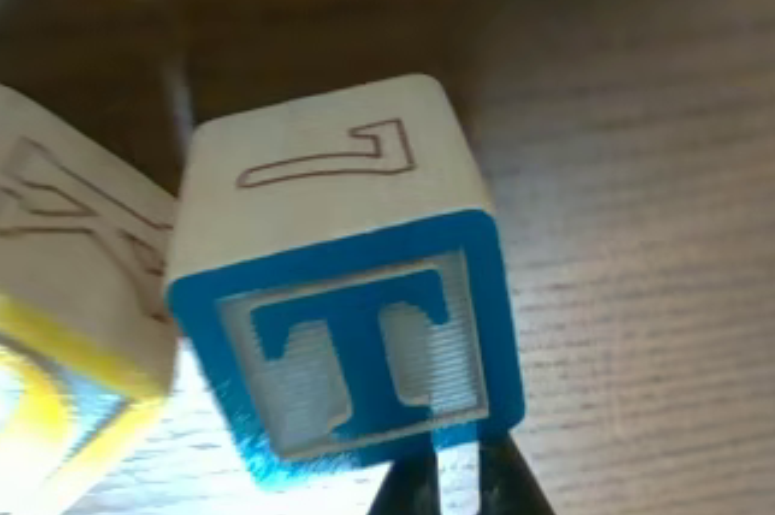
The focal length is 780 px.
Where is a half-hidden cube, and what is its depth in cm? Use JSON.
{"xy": [338, 280], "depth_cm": 7.2}
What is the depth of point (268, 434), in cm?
7.8
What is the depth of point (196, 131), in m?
0.092
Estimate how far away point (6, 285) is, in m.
0.068
